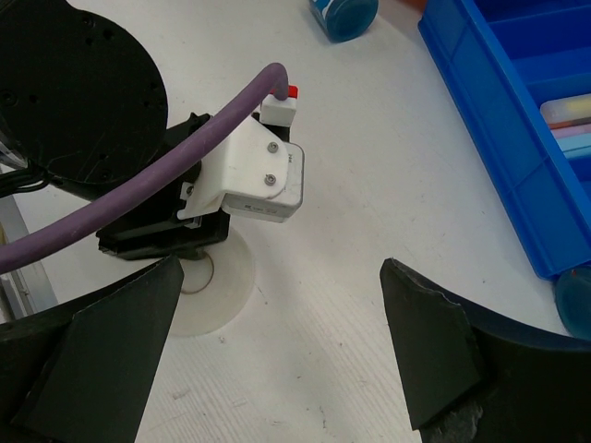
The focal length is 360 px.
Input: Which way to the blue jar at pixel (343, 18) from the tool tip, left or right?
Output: right
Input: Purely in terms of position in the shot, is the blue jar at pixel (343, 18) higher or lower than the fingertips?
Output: higher
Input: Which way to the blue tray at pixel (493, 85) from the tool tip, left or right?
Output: right
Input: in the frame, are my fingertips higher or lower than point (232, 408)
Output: higher
